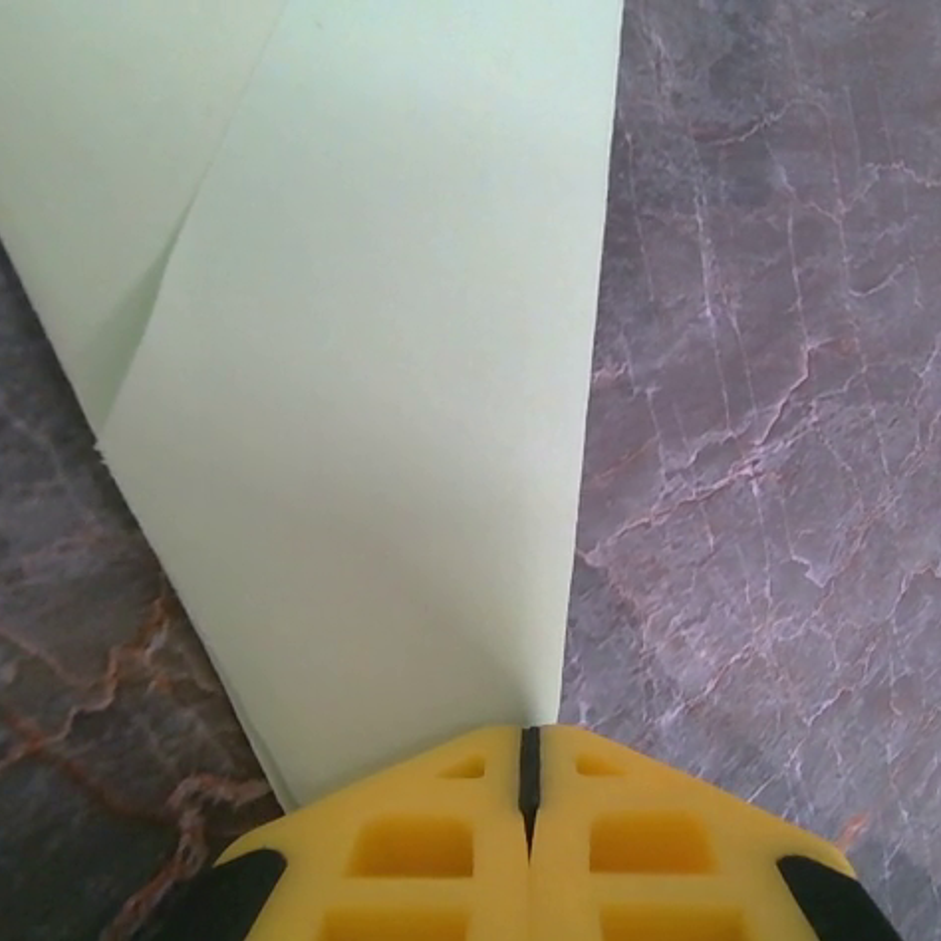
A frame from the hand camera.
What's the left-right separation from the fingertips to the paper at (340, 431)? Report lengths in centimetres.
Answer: Left 1.8 centimetres
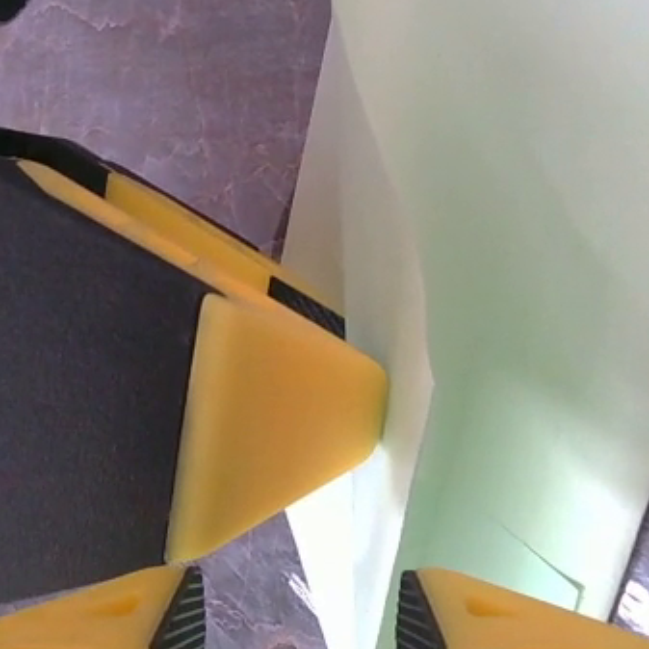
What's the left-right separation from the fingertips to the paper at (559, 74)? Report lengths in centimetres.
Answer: Right 4.0 centimetres
